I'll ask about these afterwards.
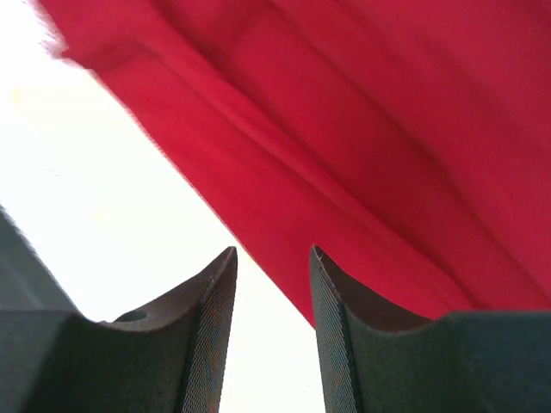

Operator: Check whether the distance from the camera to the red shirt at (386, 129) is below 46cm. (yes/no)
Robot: Yes
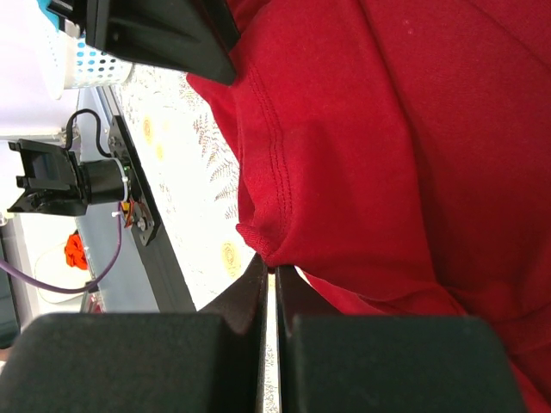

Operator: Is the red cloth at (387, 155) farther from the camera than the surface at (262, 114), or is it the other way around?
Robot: surface at (262, 114)
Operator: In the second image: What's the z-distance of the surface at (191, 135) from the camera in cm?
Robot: 33.7
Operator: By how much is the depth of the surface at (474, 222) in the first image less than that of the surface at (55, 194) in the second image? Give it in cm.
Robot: 18.5
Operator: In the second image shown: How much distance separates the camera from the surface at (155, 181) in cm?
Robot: 43.1
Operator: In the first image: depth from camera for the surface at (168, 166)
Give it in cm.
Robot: 29.2
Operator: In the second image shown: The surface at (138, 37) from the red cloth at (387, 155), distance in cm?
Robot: 15.7
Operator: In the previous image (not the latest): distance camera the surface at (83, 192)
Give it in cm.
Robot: 33.3
